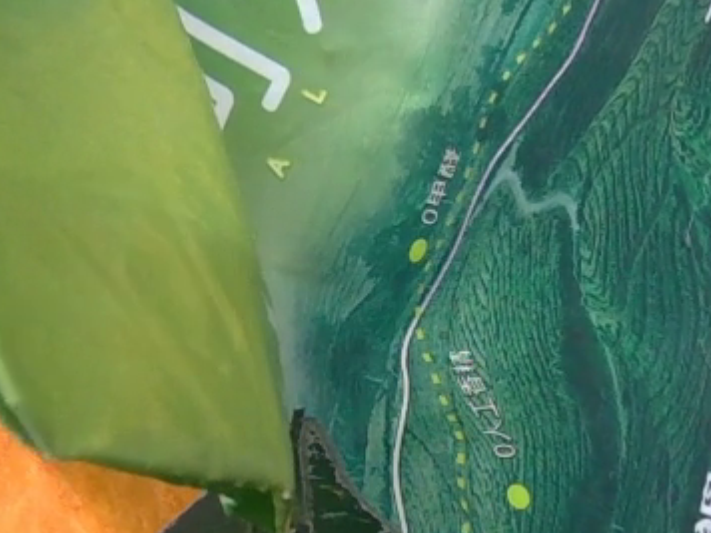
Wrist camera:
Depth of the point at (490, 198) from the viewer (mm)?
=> about 169mm
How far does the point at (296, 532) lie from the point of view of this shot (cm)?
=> about 9.6cm
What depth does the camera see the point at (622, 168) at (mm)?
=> about 186mm
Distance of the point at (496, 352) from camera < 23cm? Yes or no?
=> yes
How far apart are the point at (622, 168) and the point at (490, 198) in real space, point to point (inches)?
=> about 1.4in
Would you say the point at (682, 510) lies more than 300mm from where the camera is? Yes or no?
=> no
